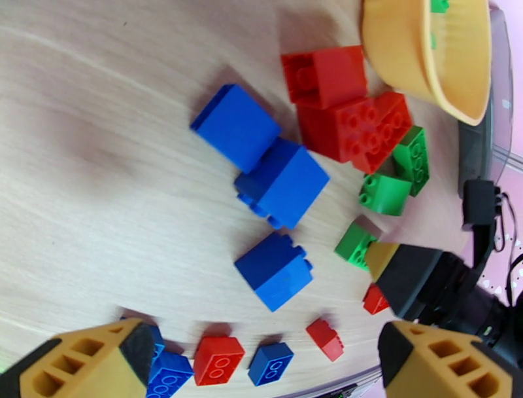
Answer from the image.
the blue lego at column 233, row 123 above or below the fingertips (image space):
Above
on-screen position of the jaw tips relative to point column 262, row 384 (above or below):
Above
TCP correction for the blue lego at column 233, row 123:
Left 17 millimetres, up 59 millimetres
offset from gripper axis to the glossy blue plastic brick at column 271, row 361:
Right 6 millimetres, down 161 millimetres
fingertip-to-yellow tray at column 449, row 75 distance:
297 millimetres
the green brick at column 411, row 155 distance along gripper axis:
152 millimetres
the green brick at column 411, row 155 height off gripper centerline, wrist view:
Up 25 millimetres
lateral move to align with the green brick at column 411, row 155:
Right 129 millimetres
